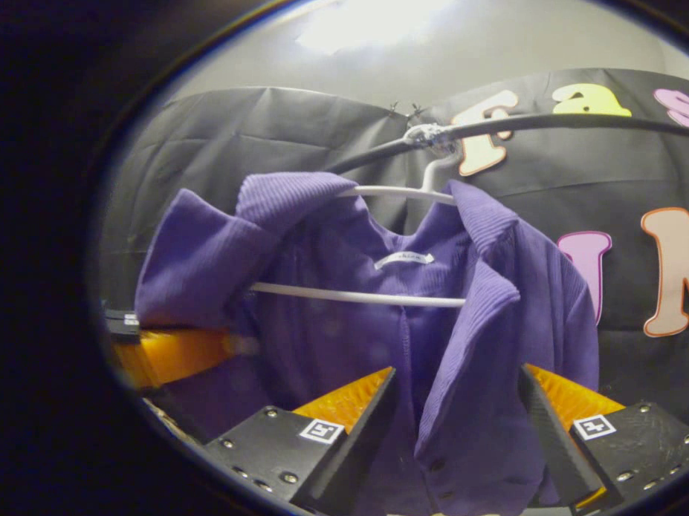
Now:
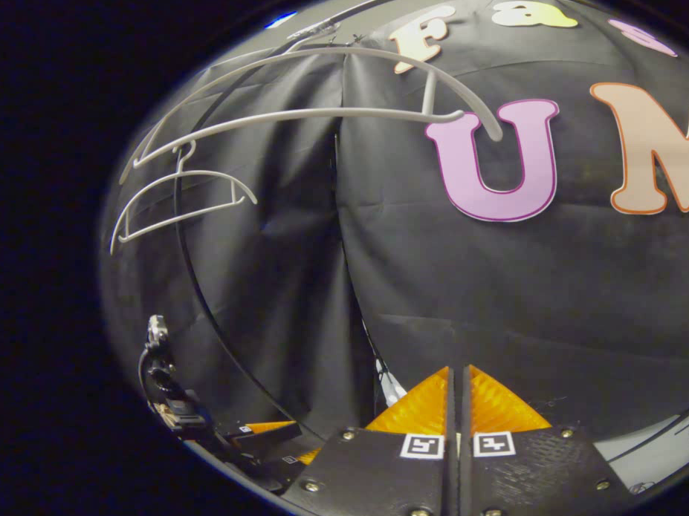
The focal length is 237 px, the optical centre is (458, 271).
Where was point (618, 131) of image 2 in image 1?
[659, 263]
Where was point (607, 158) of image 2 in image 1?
[646, 289]
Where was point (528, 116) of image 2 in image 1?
[583, 249]
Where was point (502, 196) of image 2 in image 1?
hidden
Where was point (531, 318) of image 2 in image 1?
hidden
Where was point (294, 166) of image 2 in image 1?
hidden
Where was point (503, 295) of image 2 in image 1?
hidden
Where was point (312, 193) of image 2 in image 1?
hidden
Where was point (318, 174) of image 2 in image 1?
hidden
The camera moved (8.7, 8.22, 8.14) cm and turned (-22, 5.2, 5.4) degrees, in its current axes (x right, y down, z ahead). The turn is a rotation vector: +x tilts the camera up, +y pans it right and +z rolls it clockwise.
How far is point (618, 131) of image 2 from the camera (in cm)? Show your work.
Match in image 1: (659, 263)
Lens distortion: too large to triangulate
Depth by eye: about 26.8 cm
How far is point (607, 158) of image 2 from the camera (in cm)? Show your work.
Match in image 1: (646, 289)
Lens distortion: too large to triangulate
Depth by eye: about 31.1 cm
